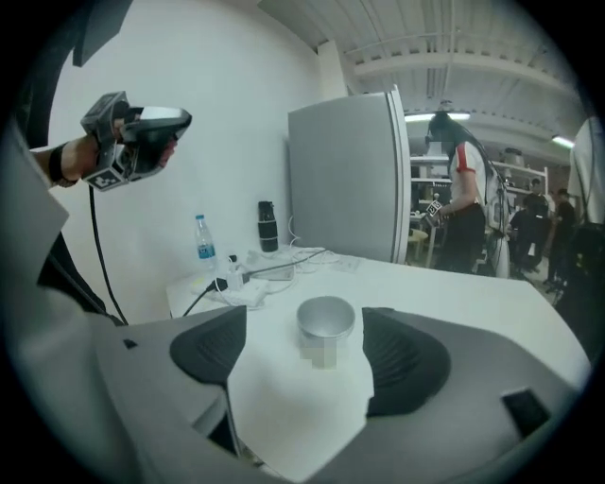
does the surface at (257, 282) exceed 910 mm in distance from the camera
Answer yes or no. No
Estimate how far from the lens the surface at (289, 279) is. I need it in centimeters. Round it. Somewhere near 44 cm.
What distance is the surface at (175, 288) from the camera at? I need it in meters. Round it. Roughly 0.38 m from the viewpoint.
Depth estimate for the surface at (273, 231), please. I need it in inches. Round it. It's about 28 in away.
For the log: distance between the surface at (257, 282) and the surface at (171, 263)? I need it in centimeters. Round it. Close to 36 cm.
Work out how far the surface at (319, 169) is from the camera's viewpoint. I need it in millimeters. Estimated at 634 mm.
